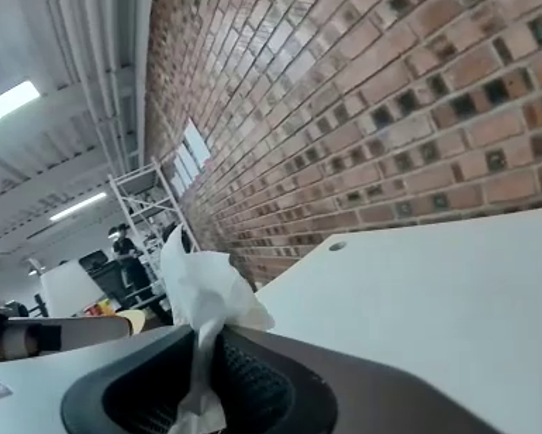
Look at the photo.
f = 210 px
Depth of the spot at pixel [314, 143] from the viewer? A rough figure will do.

698 mm

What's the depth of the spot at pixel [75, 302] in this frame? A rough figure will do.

466 mm

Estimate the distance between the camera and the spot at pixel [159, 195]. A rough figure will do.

2856 mm

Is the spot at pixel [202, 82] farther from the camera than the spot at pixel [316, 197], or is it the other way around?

the spot at pixel [202, 82]

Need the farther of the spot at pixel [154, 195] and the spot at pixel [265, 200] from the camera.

the spot at pixel [154, 195]

